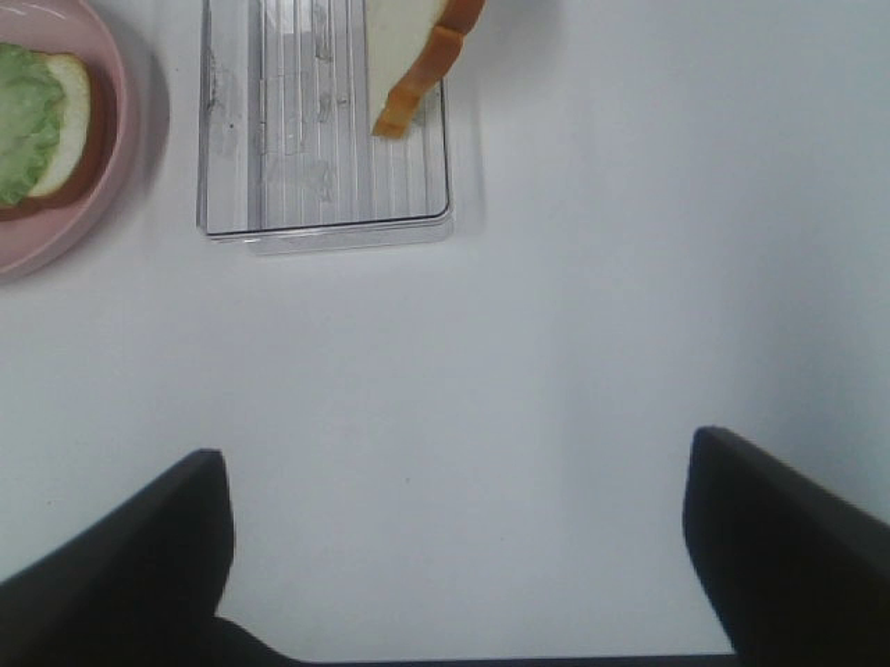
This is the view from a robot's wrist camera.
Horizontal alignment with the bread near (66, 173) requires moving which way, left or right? Left
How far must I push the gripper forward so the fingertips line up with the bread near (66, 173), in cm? Approx. 30.7 cm
